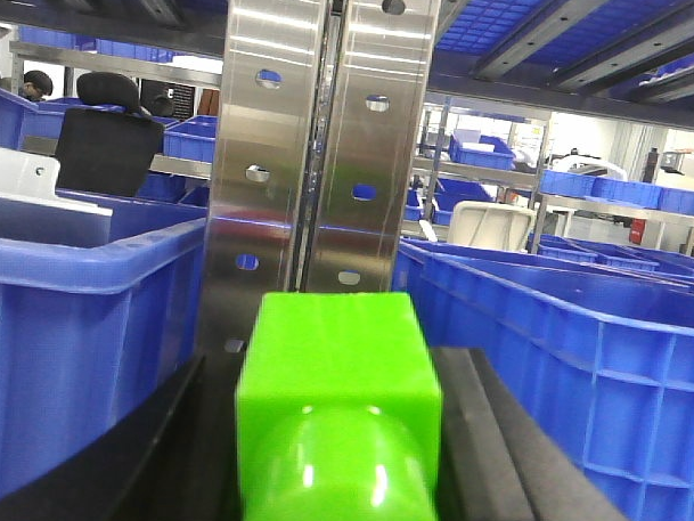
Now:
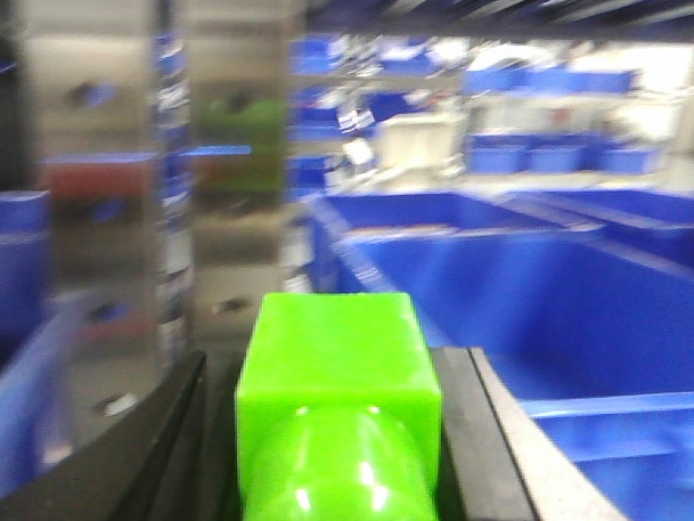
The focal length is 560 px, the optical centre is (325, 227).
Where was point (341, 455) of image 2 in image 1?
moved
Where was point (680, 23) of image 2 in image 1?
out of view
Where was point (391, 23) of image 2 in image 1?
[483, 84]
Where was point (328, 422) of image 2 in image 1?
moved
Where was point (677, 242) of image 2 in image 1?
out of view
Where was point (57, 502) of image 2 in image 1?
on the gripper
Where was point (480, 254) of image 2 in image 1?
[557, 295]
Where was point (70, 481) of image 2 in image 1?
on the gripper
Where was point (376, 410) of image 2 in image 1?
moved
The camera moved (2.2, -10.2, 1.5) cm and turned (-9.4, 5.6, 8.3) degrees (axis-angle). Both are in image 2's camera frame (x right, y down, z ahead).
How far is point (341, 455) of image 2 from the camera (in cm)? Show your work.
In image 1: it moved, so can't triangulate
Depth ≈ 8.1 cm
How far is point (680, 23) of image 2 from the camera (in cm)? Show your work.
In image 1: out of view, so can't triangulate
Depth ≈ 103.3 cm
